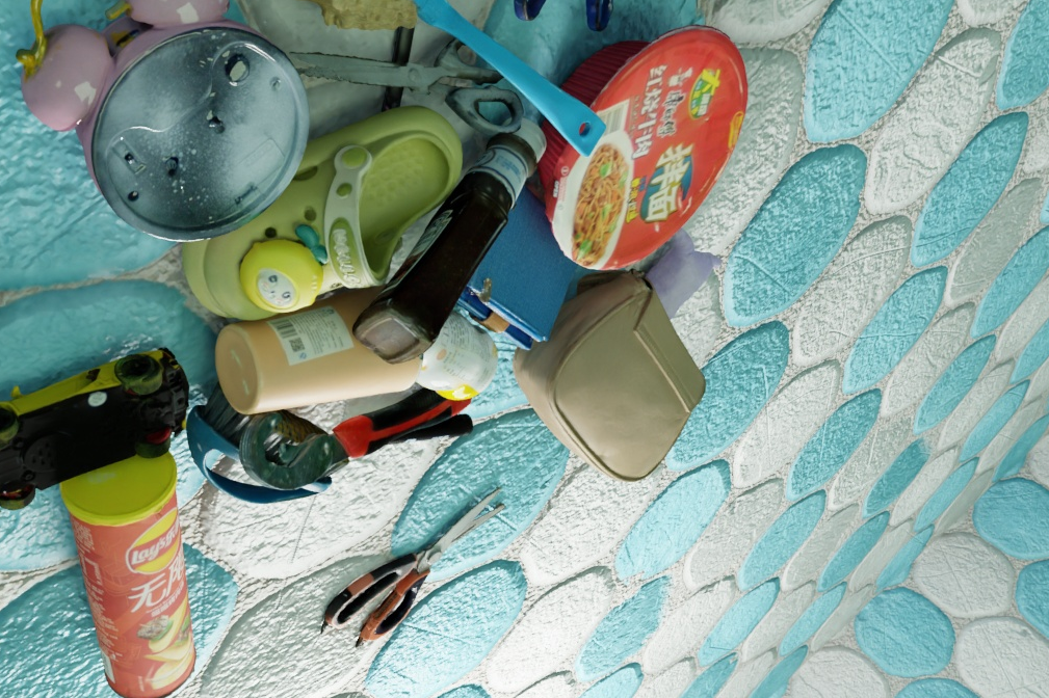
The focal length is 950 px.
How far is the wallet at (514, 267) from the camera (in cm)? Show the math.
Opposite edges: (541, 203), (476, 319)
Real size across the line of sight: about 10.3 cm
Size in the image = sqrt((541 - 476)^2 + (319 - 203)^2) = 133 px
Depth = focal length * real size / size in the image = 950 * 10.3 / 133 = 73.6 cm
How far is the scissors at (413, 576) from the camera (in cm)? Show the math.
Opposite edges: (322, 630), (504, 508)
Real size across the line of sight: about 21.9 cm
Size in the image = sqrt((504 - 322)^2 + (630 - 508)^2) = 219 px
Depth = focal length * real size / size in the image = 950 * 21.9 / 219 = 95.0 cm
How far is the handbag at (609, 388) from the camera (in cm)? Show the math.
Opposite edges: (556, 317), (682, 430)
Real size across the line of sight: about 15.4 cm
Size in the image = sqrt((682 - 556)^2 + (430 - 317)^2) = 169 px
Depth = focal length * real size / size in the image = 950 * 15.4 / 169 = 86.6 cm
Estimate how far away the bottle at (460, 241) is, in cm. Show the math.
Opposite edges: (541, 131), (376, 354)
Real size across the line of sight: about 18.3 cm
Size in the image = sqrt((541 - 376)^2 + (354 - 131)^2) = 277 px
Depth = focal length * real size / size in the image = 950 * 18.3 / 277 = 62.8 cm
